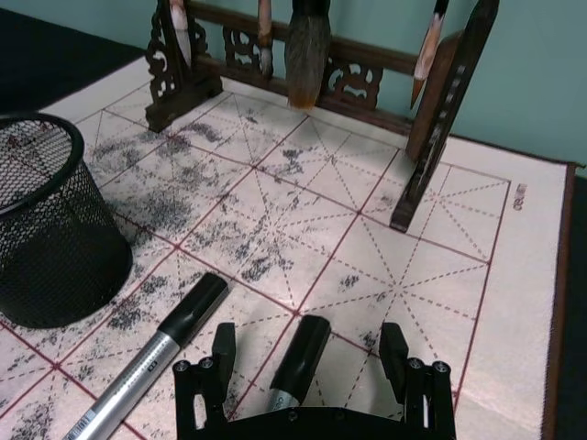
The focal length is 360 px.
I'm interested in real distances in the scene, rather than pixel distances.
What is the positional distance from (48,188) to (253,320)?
0.132 metres

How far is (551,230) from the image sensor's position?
271 millimetres

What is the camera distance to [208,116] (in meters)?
0.378

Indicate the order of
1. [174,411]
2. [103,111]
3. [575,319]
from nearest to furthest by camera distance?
[174,411]
[575,319]
[103,111]

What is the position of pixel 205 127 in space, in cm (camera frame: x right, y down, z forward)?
(-8.6, -9.4, 36.6)

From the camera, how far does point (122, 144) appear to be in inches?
13.62

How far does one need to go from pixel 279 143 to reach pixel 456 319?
8.50 inches

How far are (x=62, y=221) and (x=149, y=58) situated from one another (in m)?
0.203

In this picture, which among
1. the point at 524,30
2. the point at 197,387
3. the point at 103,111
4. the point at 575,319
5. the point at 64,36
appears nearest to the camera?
the point at 197,387

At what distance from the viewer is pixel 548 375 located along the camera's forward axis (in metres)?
0.199

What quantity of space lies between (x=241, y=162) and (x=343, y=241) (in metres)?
0.123

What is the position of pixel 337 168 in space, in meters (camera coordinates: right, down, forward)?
(0.041, -0.047, 0.324)

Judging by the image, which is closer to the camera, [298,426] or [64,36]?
[298,426]

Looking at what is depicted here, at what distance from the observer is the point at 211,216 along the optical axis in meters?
0.283

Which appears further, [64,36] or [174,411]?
[64,36]

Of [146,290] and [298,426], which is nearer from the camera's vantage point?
[298,426]

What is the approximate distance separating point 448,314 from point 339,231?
93mm

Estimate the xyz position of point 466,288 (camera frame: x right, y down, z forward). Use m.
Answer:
(0.117, 0.045, 0.239)

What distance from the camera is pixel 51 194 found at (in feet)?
0.550

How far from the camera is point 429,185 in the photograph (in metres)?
0.310

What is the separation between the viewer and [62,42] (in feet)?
1.646

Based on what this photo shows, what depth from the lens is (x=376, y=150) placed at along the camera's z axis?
34.3 cm

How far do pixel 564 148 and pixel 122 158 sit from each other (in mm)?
406
